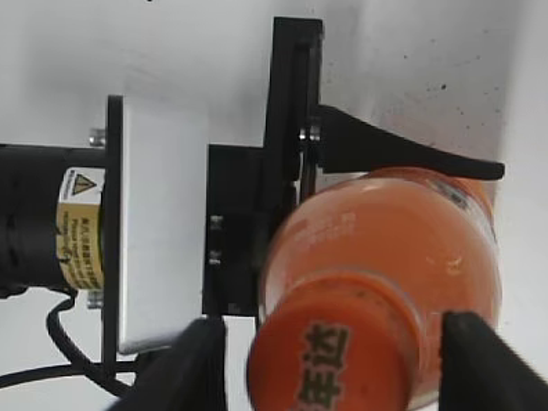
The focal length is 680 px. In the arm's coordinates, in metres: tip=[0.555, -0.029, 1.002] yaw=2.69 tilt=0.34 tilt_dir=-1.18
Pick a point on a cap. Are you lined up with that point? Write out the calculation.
Cap: at (331, 378)
Where the gripper would land: (334, 365)
Error right in the picture ≈ 0.003 m
Error up in the picture ≈ 0.003 m
Picture right, in the arm's axes = (cos(yaw), sin(yaw)) = (cos(2.69), sin(2.69)) = (-0.900, 0.436)
Picture up, in the arm's axes = (-sin(yaw), cos(yaw)) = (-0.436, -0.900)
Move = error right × picture right + error up × picture up = 0.003 × (-0.900, 0.436) + 0.003 × (-0.436, -0.900) = (-0.004, -0.001) m
New position = tip + move = (0.555, -0.029) + (-0.004, -0.001) = (0.551, -0.030) m
Distance to move = √((-0.004)² + (-0.001)²) = 0.004 m
Lined up (within 0.02 m)? 0.004 < 0.02, so yes
